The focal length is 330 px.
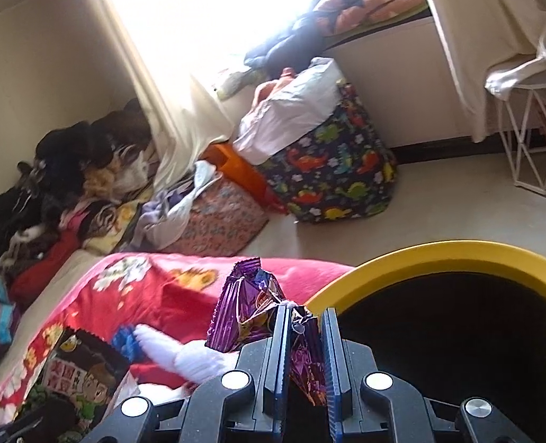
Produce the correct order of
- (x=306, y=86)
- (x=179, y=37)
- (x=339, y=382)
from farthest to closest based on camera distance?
(x=179, y=37) > (x=306, y=86) > (x=339, y=382)

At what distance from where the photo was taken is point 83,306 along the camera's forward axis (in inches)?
25.21

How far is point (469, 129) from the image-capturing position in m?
1.152

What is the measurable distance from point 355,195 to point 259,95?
549 mm

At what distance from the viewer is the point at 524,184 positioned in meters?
0.896

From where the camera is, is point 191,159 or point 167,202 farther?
point 191,159

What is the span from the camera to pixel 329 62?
114.4cm

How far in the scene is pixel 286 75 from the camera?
4.087 ft

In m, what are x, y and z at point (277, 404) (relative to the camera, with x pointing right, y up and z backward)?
(0.000, -0.046, -0.073)

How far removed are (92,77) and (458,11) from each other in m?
2.685

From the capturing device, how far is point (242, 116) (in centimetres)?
177.4

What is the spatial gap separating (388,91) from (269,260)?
44.39 inches

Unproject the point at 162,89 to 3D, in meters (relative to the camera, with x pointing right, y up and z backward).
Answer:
(-0.637, 0.749, -1.661)

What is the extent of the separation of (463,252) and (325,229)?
1.143 m

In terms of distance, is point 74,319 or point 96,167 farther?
point 96,167

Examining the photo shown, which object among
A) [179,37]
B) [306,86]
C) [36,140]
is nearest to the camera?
[306,86]

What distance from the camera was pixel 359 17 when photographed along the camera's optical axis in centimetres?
111.2

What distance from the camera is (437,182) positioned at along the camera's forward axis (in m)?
1.211

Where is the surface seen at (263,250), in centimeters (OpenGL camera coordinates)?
(-4.5, -13.5, -150.2)

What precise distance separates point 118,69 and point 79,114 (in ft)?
2.053

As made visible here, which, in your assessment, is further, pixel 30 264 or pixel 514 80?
pixel 30 264

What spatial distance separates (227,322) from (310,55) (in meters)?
1.388

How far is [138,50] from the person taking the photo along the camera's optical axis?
155.2 centimetres
